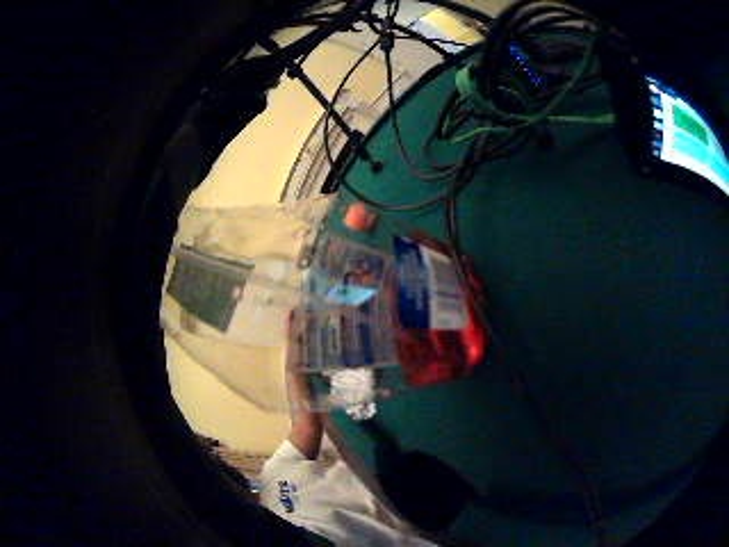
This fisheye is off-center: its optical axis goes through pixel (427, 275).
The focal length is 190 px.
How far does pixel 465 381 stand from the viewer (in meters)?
0.145

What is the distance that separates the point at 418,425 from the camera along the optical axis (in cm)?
16.9

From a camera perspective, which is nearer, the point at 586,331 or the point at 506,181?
the point at 586,331

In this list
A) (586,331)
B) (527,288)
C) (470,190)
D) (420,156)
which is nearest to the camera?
(586,331)

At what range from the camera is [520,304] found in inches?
5.10

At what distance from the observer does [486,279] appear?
15.6cm

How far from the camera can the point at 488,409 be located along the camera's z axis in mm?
123

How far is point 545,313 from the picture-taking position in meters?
0.113

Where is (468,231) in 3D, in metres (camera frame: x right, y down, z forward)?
(0.041, -0.045, 0.183)

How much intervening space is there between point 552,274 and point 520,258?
0.030 metres

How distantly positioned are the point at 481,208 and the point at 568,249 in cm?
9.5

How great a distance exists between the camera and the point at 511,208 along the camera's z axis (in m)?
0.151

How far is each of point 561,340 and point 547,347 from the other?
0.011 m

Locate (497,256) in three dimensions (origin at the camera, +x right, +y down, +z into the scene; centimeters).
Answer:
(6.0, -1.7, 15.3)

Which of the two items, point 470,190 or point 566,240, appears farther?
point 470,190

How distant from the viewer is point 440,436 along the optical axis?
14.6 cm

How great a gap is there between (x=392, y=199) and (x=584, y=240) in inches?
12.21

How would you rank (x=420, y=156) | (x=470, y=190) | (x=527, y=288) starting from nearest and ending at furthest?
1. (x=527, y=288)
2. (x=470, y=190)
3. (x=420, y=156)

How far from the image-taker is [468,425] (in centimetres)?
13.1

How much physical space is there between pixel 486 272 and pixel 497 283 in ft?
0.051

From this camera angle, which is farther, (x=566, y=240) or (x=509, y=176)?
(x=509, y=176)

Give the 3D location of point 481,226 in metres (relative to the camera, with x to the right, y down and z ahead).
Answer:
(0.052, -0.047, 0.172)

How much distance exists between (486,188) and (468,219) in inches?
1.57
